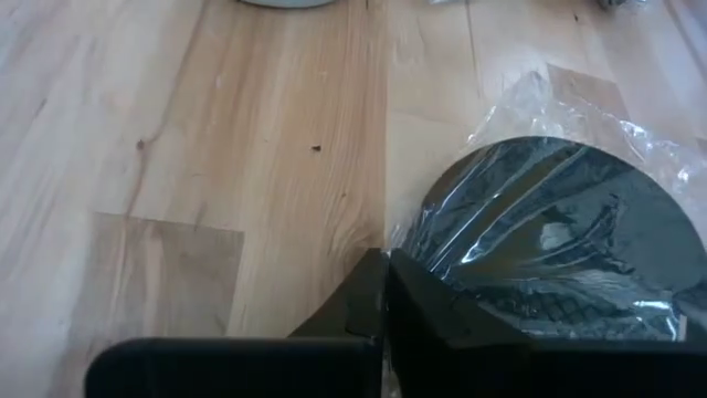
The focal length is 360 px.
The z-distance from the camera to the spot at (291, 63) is 13.9 cm.
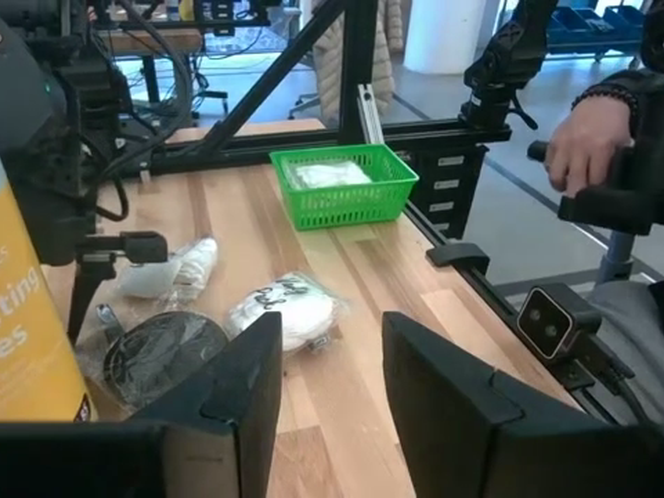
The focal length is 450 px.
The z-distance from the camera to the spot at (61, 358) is 23.6 cm.
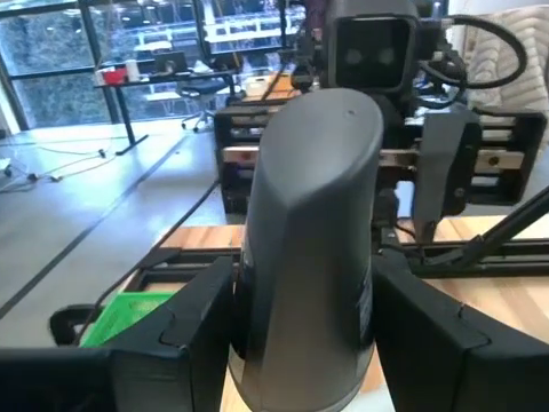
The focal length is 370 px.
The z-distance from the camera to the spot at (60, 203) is 322.9 cm.
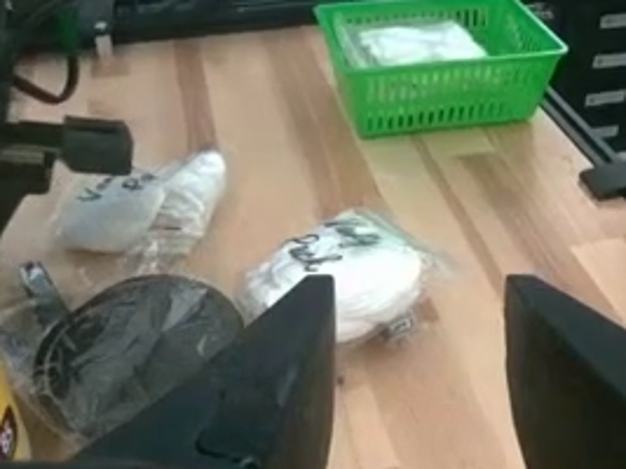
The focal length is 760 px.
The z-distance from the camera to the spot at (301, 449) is 7.5 cm.
